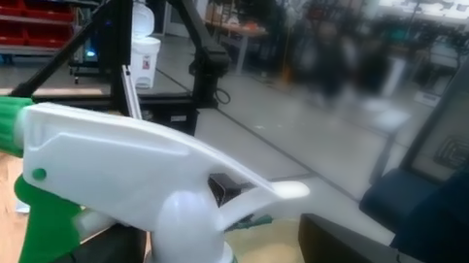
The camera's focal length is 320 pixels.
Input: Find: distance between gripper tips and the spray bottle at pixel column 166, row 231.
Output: 2.6 cm
